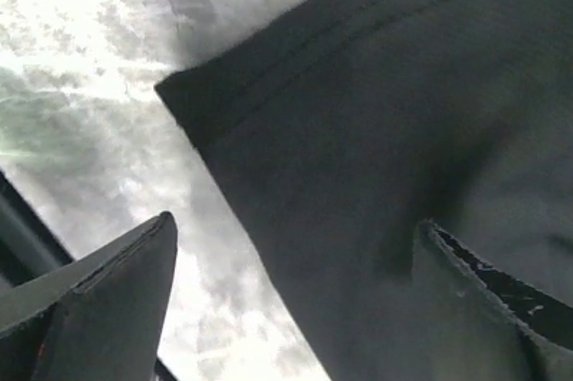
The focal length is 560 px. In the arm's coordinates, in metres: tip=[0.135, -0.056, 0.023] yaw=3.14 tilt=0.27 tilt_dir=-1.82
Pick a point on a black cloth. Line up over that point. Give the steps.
Black cloth: at (543, 85)
Spot straight below the gripper: (291, 194)
Offset right in the image ~ 0.065 m
Offset up in the image ~ 0.034 m
Image right, in the arm's axes = (cos(yaw), sin(yaw)) = (cos(3.14), sin(3.14)) = (-1.000, 0.002)
Image up, in the arm's axes = (-sin(yaw), cos(yaw)) = (-0.002, -1.000)
Move = offset right * image right + offset up * image up = 0.065 * (-1.000, 0.002) + 0.034 * (-0.002, -1.000) = (-0.065, -0.034) m
Goal = tip + move = (0.135, -0.056) + (-0.065, -0.034) = (0.070, -0.090) m
Length of the move = sqrt((-0.065)**2 + (-0.034)**2) = 0.073 m
Already lined up (within 0.02 m)? 0.073 >= 0.02, so no
